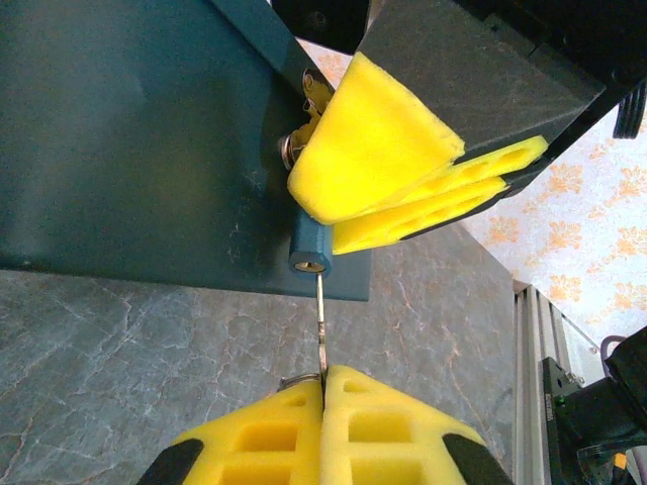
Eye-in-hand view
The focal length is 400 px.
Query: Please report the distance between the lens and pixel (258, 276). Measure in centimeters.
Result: It's 10 centimeters away.
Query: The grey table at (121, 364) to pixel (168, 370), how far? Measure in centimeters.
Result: Estimated: 2 centimeters.
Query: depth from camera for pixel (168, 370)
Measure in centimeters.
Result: The camera is 21 centimeters from pixel (168, 370).
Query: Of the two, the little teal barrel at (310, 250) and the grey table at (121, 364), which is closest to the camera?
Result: Going with the little teal barrel.
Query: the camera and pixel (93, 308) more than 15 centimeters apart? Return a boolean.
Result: true
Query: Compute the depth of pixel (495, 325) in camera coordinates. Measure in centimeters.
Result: Pixel (495, 325) sits about 49 centimeters away.
